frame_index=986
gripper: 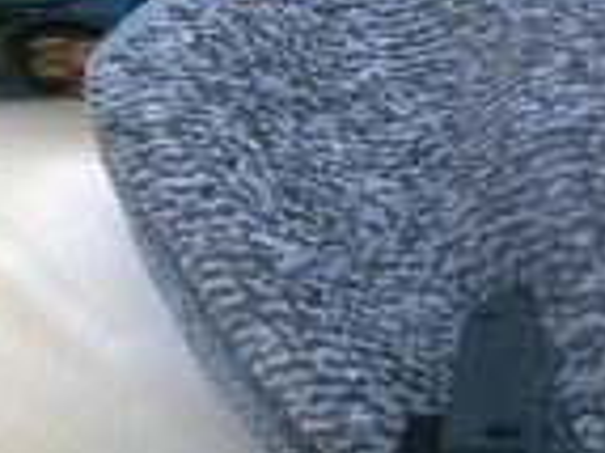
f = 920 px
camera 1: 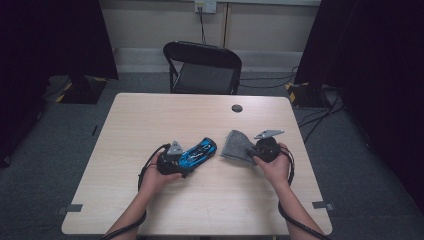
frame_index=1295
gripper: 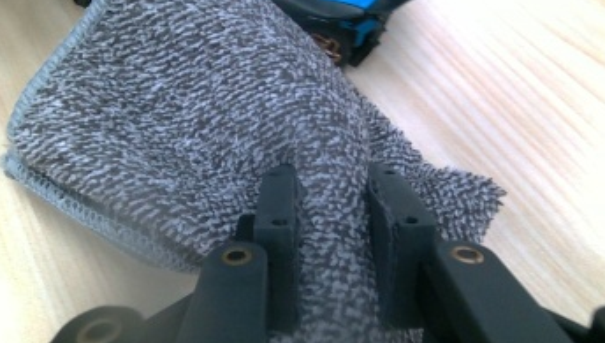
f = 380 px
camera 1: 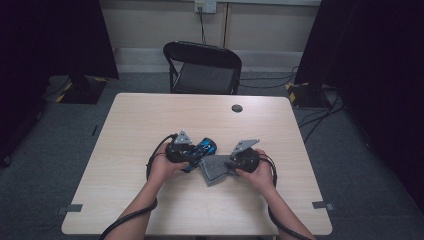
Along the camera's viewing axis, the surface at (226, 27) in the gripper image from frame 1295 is 101 mm out.
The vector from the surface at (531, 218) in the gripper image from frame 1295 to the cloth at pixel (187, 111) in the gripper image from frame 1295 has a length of 122 mm.
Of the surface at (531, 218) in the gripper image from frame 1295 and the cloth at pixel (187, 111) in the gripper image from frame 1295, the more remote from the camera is the surface at (531, 218) in the gripper image from frame 1295.
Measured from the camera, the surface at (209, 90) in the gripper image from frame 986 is 114 mm away.
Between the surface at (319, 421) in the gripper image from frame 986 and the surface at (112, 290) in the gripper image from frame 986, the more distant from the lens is the surface at (112, 290) in the gripper image from frame 986.
